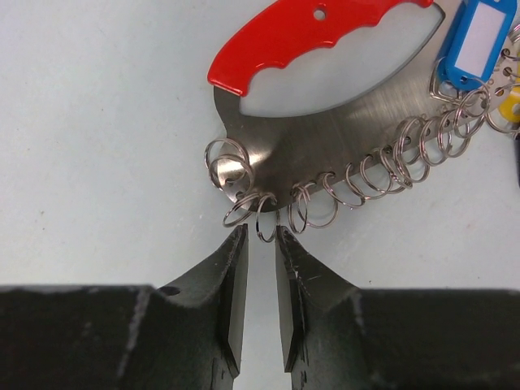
Operator: Would you say the red curved grip at 286,32 sits to the left of the claw?
A) Yes
B) No
Robot: B) No
Operator: Someone wants to drag the red curved grip at 286,32 to the blue tag at 486,20. Do they drag it right or left in the picture?
A) left
B) right
Robot: B) right
Operator: gripper goes 3.3cm forward, fingertips short of the red curved grip at 286,32?
A) No
B) Yes
Robot: B) Yes
